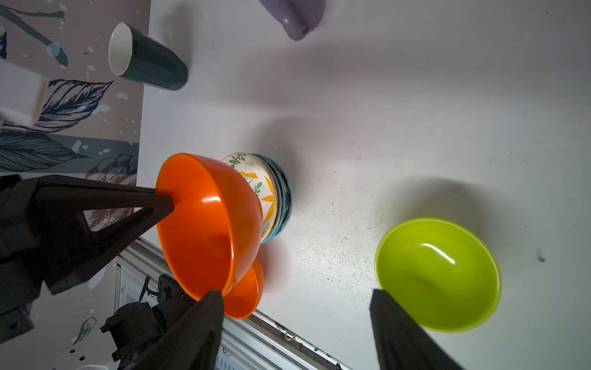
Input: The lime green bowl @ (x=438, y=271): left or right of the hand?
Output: From what I can see, right.
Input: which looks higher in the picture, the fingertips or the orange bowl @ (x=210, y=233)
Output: The orange bowl @ (x=210, y=233) is higher in the picture.
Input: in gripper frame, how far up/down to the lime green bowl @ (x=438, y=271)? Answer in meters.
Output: Move the gripper 0.112 m down.
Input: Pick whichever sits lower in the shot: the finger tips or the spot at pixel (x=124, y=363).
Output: In the shot, the spot at pixel (x=124, y=363) appears lower than the finger tips.
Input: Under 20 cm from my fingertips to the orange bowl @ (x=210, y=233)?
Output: yes
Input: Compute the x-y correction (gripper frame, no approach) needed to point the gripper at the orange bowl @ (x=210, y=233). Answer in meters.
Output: You'd move 0.086 m left and 0.045 m down.
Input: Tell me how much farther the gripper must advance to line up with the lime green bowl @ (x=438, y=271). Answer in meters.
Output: About 0.118 m.
